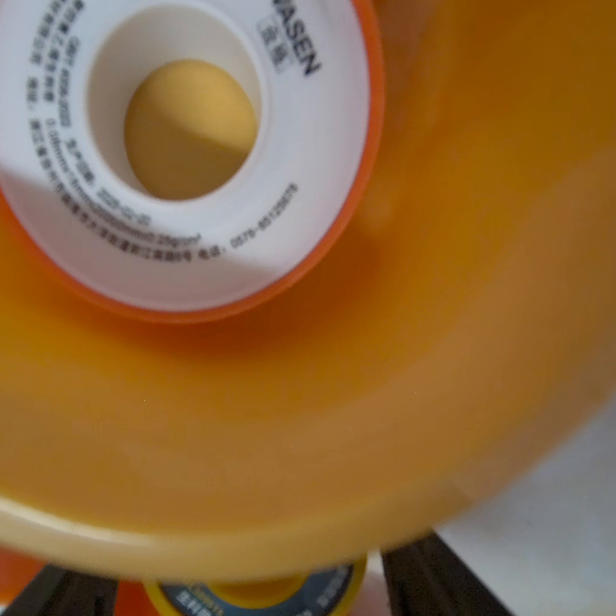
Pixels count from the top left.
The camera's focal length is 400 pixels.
In the robot's wrist image, does the tool tip move up or down to aim at the small black-faced spool?

down

Measure the sideways offset of the small black-faced spool from the jaws. [millimetres] Leave out the unit. Use signs: + is right.

+1

